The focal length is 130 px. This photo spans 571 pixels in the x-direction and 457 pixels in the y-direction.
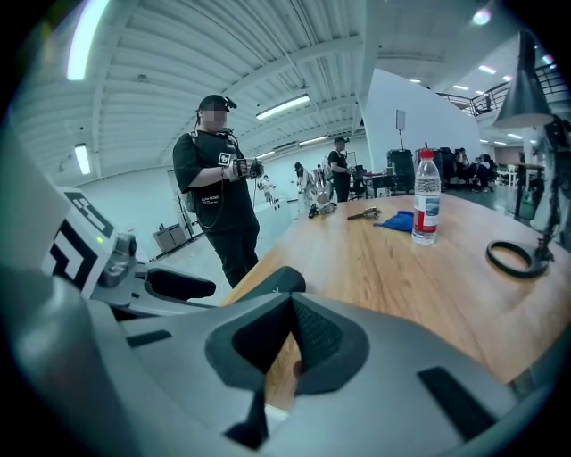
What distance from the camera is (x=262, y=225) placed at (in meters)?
2.837

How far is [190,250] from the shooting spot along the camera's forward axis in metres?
3.168

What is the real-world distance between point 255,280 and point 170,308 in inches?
9.47

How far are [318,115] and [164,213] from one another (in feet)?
18.273

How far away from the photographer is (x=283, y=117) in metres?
3.119

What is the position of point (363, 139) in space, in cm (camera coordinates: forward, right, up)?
(417.1, 289.5, 333.0)

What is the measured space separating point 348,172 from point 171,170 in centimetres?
514.1

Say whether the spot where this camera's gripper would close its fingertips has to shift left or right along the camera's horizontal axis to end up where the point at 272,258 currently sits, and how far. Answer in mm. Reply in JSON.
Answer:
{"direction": "left", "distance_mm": 37}

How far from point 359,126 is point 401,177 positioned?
13.261 ft

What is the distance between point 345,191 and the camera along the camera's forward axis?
2.220m

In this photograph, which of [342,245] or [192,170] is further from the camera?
[192,170]

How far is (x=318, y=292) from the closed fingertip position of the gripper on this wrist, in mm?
159

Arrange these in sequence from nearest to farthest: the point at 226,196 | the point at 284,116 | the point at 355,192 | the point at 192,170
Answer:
the point at 192,170, the point at 226,196, the point at 284,116, the point at 355,192

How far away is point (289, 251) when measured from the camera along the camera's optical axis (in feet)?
1.370

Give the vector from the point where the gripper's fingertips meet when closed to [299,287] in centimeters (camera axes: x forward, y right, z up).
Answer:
(9.2, 2.6, -4.1)

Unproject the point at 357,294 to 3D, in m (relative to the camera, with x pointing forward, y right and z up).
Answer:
(0.205, 0.122, -0.116)

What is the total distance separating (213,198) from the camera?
75.5 cm

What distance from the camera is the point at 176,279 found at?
0.144 metres

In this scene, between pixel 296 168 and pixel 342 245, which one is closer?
pixel 342 245

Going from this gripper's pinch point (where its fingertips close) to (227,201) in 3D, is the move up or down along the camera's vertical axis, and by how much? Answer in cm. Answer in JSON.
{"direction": "up", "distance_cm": 22.1}

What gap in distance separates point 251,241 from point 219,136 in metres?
0.833

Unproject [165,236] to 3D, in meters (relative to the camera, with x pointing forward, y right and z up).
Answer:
(3.041, -3.431, -0.266)

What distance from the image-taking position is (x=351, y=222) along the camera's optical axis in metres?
0.514

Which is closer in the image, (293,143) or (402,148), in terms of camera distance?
(402,148)

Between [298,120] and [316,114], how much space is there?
58.3cm

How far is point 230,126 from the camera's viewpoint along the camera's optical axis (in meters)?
2.871

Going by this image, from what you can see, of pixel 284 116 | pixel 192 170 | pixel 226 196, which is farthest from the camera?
pixel 284 116
